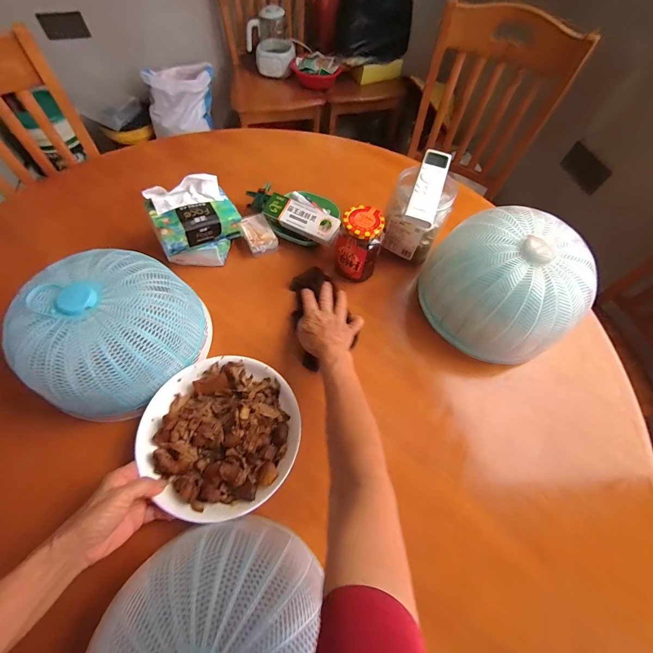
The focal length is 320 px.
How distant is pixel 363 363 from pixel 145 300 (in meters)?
0.347

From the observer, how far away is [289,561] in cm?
34.2

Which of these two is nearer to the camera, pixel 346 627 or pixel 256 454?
pixel 346 627

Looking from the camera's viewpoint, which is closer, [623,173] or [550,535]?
[550,535]

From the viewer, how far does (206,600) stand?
0.940 ft

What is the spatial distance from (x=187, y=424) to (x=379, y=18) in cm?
179.5

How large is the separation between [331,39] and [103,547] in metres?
1.890

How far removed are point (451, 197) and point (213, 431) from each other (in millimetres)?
503

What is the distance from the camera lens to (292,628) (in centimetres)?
28.2

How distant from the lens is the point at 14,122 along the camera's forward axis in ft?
2.634

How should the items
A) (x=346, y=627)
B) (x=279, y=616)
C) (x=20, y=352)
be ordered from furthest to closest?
1. (x=20, y=352)
2. (x=279, y=616)
3. (x=346, y=627)

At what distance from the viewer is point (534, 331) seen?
0.445 meters

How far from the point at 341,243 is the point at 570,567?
53.8cm

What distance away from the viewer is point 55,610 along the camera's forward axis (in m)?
0.365

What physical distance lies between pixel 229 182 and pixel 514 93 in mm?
908

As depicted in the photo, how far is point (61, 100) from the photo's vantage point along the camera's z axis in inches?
31.73

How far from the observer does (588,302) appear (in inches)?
17.81

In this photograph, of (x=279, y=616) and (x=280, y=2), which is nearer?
(x=279, y=616)

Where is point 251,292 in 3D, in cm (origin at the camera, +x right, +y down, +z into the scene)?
(-13.4, -6.1, 56.9)

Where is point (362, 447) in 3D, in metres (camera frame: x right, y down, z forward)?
(0.034, 0.117, 0.307)

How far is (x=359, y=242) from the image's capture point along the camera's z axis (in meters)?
0.512

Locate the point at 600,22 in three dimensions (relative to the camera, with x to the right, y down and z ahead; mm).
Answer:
(1047, -1161, 1220)

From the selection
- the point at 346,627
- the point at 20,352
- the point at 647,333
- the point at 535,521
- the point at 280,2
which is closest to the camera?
the point at 346,627
